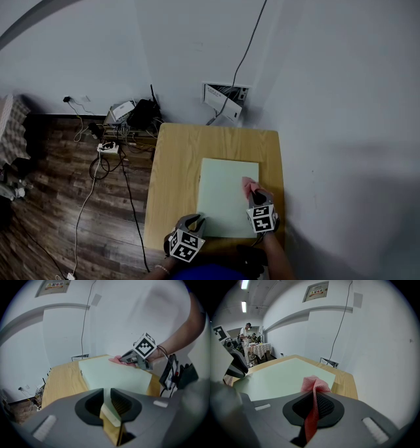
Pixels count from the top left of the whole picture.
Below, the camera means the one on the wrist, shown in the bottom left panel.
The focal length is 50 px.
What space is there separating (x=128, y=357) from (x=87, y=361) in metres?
0.21

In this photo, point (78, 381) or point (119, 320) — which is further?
point (119, 320)

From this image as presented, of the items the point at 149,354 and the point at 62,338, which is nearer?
the point at 149,354

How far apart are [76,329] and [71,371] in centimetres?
62.5

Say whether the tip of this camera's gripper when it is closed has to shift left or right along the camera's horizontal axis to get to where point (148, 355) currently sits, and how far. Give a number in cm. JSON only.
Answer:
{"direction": "right", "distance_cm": 14.9}

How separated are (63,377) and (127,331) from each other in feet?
1.82

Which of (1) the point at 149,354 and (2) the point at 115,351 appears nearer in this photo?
(1) the point at 149,354

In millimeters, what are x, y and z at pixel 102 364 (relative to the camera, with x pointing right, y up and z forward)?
(-15, -5, 220)

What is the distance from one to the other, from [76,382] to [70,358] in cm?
63.0

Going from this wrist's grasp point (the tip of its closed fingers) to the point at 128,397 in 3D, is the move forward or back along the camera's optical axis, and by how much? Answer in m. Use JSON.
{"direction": "back", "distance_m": 0.053}

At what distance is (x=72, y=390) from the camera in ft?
0.55

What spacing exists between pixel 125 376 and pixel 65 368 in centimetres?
38.9

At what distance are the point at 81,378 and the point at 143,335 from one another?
32.4cm

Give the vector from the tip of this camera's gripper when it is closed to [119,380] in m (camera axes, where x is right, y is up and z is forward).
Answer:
(0.036, 0.001, 0.035)

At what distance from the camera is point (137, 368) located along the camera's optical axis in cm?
23.3

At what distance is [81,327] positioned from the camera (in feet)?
1.88

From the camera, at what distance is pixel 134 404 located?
41 mm

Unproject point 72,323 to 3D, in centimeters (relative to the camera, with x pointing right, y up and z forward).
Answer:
(-44.2, 54.3, 48.7)

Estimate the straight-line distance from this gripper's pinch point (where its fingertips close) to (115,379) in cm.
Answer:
4.4

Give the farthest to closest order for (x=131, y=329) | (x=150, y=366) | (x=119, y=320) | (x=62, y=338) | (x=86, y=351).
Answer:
(x=86, y=351)
(x=62, y=338)
(x=119, y=320)
(x=131, y=329)
(x=150, y=366)

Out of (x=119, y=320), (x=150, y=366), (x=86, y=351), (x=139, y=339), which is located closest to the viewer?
(x=139, y=339)

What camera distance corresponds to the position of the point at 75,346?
25.19 inches

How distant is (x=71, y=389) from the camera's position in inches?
6.78

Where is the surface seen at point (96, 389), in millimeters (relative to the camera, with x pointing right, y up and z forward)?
(-18, -54, 96)

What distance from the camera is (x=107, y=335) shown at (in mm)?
529

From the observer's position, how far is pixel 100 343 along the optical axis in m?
0.68

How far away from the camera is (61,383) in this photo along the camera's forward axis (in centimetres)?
18.6
